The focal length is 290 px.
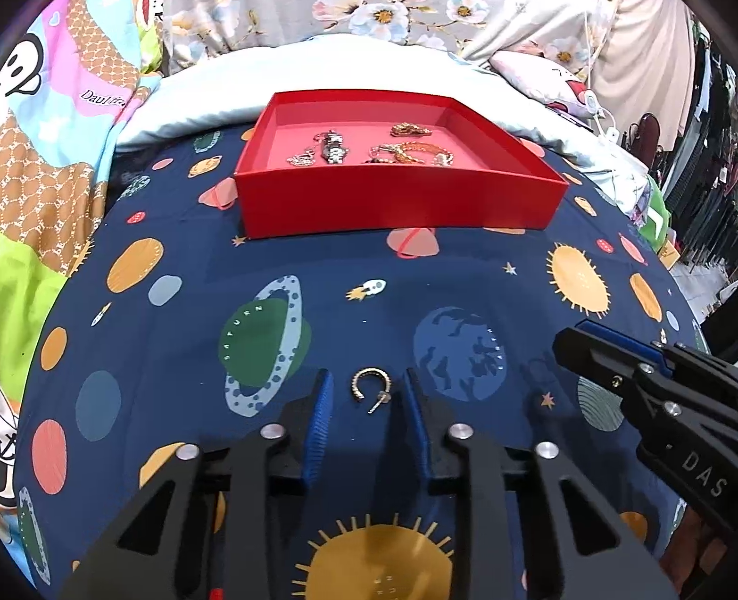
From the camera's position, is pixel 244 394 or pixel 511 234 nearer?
pixel 244 394

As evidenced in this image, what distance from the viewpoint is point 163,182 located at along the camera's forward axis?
9.06 inches

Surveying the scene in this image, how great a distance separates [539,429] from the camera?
0.117 m

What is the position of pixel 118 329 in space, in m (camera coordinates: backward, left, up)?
(-0.126, 0.151, -0.018)

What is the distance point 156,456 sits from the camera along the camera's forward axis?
0.091 meters

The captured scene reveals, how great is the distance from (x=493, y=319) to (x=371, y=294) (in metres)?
0.072

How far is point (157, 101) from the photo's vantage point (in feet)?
1.067

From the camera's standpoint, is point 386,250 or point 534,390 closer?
point 534,390

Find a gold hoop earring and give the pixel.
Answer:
(371, 387)

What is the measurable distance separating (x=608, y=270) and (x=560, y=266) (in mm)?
70

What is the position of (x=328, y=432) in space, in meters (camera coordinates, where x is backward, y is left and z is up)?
(-0.113, 0.017, -0.056)

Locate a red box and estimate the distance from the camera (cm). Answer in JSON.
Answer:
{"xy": [399, 202], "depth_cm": 17.4}

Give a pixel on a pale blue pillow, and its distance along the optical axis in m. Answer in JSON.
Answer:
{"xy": [319, 64], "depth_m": 0.497}

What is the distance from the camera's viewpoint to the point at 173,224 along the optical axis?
0.186 metres

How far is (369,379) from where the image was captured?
0.424ft

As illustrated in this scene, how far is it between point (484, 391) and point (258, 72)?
0.668 meters

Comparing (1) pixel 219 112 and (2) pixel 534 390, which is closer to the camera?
(2) pixel 534 390

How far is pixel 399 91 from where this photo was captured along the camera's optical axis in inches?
11.92

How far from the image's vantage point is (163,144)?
28.3cm

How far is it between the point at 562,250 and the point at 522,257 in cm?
5.1

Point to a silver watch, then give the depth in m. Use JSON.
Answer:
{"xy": [332, 146], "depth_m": 0.252}
